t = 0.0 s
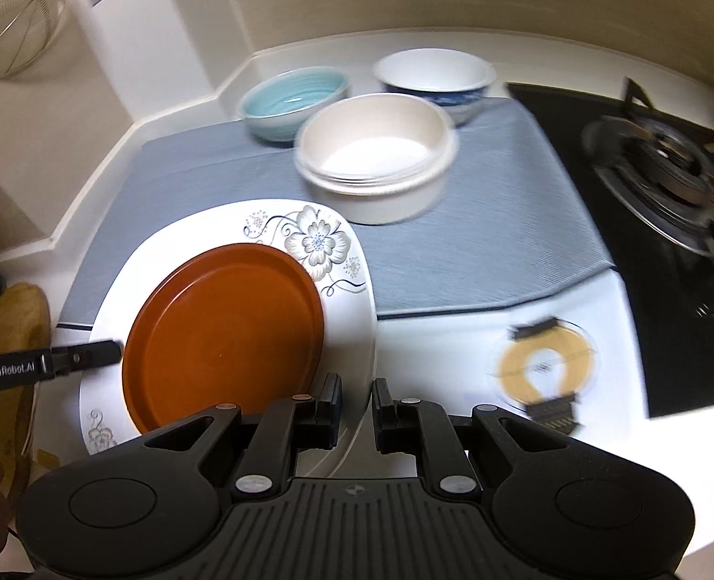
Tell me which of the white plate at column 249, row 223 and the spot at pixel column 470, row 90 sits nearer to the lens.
The white plate at column 249, row 223
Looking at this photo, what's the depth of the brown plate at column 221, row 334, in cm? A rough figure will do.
Approximately 18cm
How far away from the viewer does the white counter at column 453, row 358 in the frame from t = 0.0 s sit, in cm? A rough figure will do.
Approximately 19cm
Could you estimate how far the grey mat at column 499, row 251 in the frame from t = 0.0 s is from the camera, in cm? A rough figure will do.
Approximately 22cm
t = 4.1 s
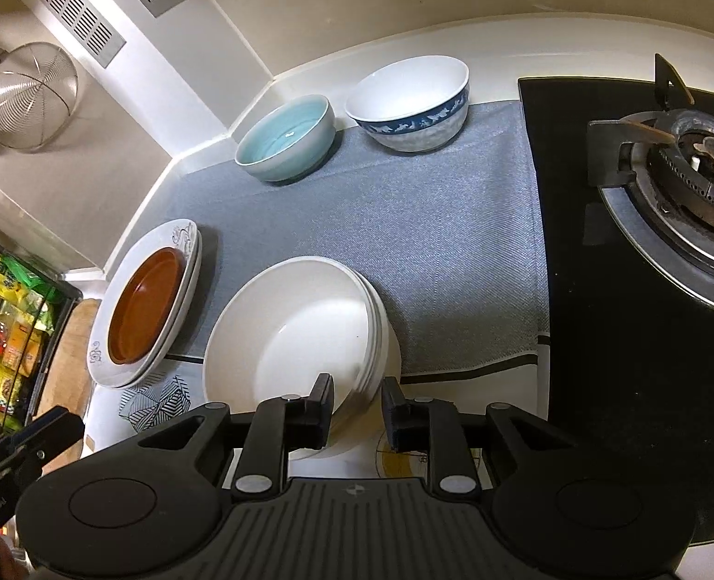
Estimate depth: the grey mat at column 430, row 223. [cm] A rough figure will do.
Approximately 25cm
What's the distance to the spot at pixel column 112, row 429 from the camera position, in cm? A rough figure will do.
Approximately 29cm
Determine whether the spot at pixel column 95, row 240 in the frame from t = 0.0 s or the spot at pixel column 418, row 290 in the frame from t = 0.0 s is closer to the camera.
The spot at pixel column 418, row 290 in the frame from t = 0.0 s
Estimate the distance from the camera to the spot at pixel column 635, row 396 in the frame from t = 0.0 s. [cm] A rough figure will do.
Approximately 14cm
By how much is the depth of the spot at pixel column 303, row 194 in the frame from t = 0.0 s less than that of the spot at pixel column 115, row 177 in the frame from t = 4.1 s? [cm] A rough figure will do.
12cm
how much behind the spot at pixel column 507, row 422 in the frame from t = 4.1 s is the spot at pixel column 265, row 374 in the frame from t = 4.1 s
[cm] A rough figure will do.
Approximately 12cm
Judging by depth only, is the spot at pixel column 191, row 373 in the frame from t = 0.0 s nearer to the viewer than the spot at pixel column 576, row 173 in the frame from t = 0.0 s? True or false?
True
